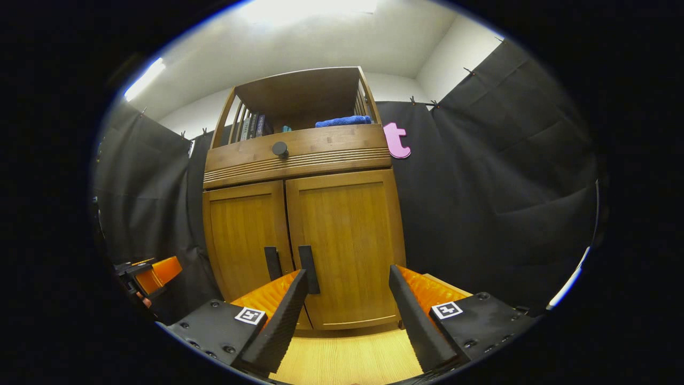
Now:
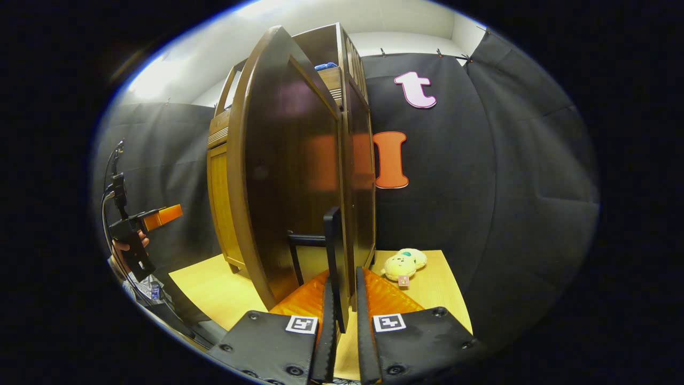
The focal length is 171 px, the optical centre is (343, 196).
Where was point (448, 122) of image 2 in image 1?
[421, 168]
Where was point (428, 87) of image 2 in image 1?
[405, 138]
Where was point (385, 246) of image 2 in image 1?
hidden
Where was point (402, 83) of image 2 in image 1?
[383, 134]
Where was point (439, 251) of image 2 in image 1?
[427, 275]
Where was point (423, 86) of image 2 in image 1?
[401, 137]
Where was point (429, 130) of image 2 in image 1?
[407, 176]
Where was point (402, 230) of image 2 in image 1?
hidden
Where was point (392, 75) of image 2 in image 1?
hidden
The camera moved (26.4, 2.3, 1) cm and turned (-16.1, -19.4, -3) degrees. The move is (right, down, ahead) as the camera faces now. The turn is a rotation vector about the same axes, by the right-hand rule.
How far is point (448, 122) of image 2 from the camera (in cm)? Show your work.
In image 1: (421, 168)
Lens distortion: too large to triangulate
Estimated depth ≈ 66.5 cm
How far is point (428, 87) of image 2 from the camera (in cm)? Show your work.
In image 1: (405, 138)
Lens distortion: too large to triangulate
Estimated depth ≈ 66.5 cm
